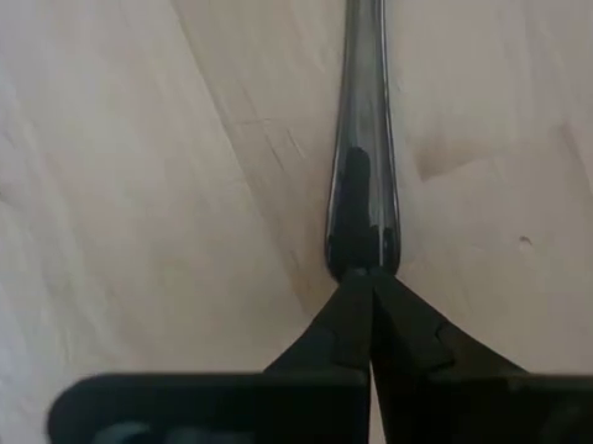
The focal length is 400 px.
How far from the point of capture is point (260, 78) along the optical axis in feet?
0.376

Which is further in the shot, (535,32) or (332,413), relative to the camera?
(535,32)

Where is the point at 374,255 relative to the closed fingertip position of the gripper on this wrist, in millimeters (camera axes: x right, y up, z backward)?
(2, 9, -6)

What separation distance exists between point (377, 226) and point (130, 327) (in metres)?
0.079

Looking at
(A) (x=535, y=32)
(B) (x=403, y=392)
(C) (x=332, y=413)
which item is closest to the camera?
(C) (x=332, y=413)

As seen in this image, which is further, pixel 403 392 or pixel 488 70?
pixel 488 70

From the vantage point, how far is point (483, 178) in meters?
0.114

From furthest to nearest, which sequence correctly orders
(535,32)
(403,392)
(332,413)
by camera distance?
(535,32) → (403,392) → (332,413)

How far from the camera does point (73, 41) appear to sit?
0.116 m

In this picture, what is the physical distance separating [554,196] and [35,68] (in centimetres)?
15.4

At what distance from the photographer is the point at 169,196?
11.8 cm

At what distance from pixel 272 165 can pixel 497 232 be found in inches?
2.76

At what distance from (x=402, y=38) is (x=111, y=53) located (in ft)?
0.269

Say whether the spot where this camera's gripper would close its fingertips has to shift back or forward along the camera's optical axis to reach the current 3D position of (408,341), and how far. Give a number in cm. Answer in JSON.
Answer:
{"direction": "back", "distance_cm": 4.3}

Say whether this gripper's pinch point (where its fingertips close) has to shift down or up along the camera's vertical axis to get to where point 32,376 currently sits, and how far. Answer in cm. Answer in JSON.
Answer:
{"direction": "down", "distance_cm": 2.8}

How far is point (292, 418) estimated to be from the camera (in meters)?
0.034

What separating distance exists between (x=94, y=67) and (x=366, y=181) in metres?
0.083

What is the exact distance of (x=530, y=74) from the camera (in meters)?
0.111

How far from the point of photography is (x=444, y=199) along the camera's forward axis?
115 millimetres

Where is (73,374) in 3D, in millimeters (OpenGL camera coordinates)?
(-66, -45, -124)

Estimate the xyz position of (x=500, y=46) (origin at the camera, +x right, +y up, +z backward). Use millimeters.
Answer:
(60, 51, -111)

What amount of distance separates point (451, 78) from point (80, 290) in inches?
4.91

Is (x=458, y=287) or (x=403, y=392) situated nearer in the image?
(x=403, y=392)

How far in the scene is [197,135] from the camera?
0.117 m

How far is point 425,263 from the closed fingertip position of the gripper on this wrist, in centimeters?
2.1

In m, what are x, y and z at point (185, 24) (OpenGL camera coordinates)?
(-0.031, 0.056, -0.114)

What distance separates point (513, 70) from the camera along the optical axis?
0.111 meters
